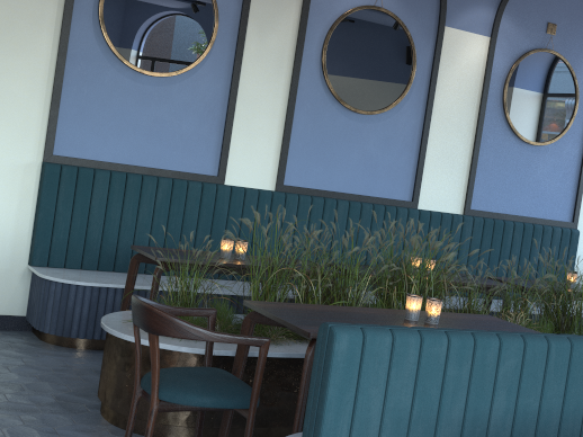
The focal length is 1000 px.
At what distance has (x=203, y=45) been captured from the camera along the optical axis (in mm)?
7270

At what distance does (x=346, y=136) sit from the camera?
25.8 ft

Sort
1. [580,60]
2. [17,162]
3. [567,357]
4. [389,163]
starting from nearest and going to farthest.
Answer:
[567,357], [17,162], [389,163], [580,60]

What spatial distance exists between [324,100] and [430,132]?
102 centimetres

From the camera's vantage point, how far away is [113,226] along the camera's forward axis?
23.3ft

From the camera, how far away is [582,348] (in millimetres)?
3567

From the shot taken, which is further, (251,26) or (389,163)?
(389,163)

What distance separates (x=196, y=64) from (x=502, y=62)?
2.77 m

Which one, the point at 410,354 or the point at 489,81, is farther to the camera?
the point at 489,81

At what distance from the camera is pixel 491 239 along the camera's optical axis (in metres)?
8.52

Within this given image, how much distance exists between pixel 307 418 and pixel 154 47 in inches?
175

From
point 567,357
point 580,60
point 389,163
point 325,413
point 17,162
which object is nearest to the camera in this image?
point 325,413

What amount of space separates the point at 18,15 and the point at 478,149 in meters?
3.84

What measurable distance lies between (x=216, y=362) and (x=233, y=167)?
2.81 m

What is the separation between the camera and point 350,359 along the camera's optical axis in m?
3.14

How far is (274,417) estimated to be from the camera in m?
5.08

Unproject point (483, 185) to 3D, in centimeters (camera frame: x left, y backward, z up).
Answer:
(-166, -851, 29)

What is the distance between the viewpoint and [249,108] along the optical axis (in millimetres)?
7496

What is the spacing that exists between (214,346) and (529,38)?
15.9ft

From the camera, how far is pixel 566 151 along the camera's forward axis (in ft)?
29.1

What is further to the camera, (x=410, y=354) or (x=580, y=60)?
(x=580, y=60)

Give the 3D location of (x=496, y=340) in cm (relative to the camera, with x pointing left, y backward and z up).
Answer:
(-71, -340, -42)

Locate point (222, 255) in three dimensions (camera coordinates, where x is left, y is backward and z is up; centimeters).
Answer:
(42, -624, -22)
